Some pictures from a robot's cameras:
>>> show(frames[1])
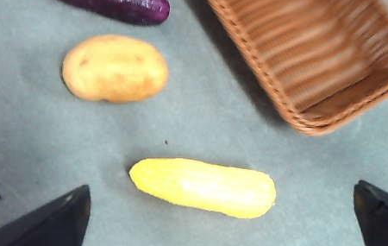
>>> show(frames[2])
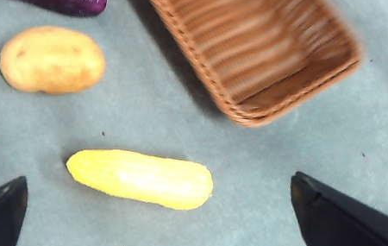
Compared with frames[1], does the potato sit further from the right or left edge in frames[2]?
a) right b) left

a

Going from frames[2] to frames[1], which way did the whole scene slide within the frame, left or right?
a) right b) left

a

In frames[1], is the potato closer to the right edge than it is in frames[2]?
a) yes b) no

a

